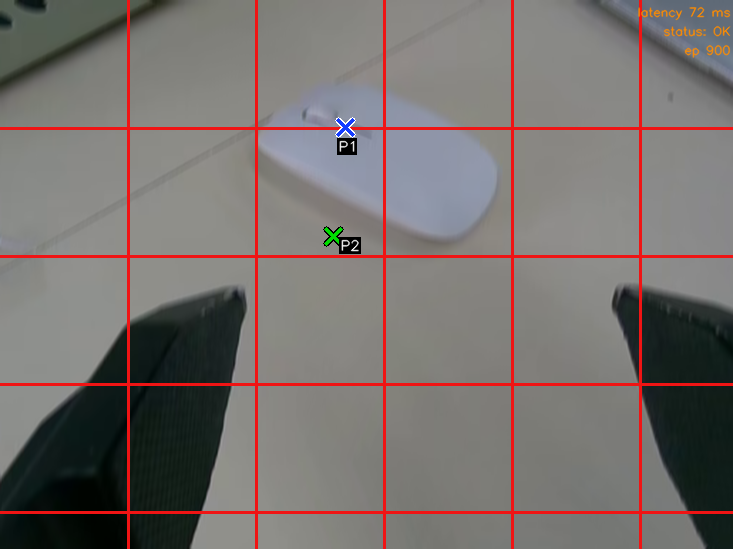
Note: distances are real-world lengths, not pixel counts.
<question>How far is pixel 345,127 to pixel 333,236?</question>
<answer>Approximately 0.054 metres</answer>
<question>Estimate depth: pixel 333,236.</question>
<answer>Approximately 0.269 metres</answer>
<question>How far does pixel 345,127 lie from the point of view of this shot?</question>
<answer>Approximately 0.273 metres</answer>
